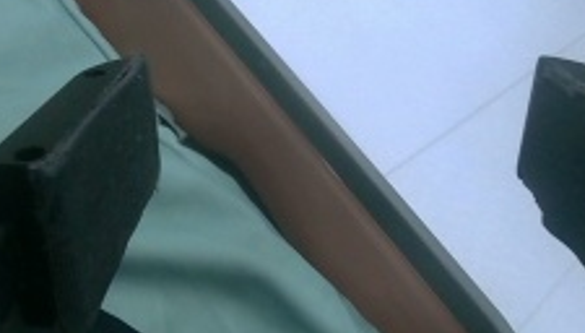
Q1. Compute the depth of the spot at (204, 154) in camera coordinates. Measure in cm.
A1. 22.2 cm.

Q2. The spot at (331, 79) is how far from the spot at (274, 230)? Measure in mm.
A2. 116 mm.

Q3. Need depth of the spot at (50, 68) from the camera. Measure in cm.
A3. 24.0 cm.

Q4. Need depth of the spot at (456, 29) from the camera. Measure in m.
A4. 0.353 m.

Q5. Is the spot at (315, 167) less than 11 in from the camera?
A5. Yes.

